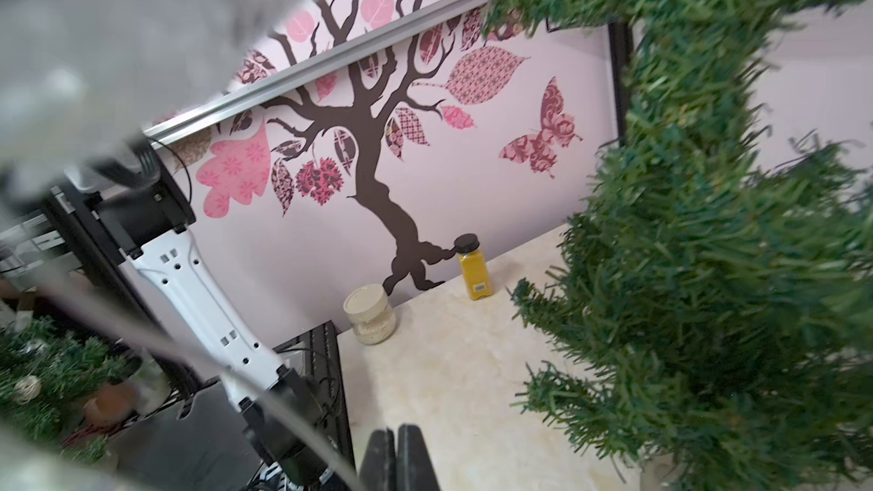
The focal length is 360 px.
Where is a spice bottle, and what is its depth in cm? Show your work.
Pixel: (466, 245)
Endpoints: (464, 235), (483, 297)
Size in the image = sqrt((483 - 464)^2 + (297 - 235)^2) = 65 px
Actual size ≈ 11.2 cm
Depth = focal length * actual size / size in the image = 360 * 11.2 / 65 = 62.0 cm
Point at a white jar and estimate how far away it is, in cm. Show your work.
Pixel: (369, 311)
Endpoints: (351, 323), (390, 306)
Size in the image = sqrt((390 - 351)^2 + (323 - 306)^2) = 43 px
Actual size ≈ 7.4 cm
Depth = focal length * actual size / size in the image = 360 * 7.4 / 43 = 62.0 cm
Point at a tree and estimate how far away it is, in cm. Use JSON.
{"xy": [737, 299], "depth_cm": 15.9}
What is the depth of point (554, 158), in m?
0.78
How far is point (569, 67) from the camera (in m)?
0.73
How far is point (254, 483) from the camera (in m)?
0.48
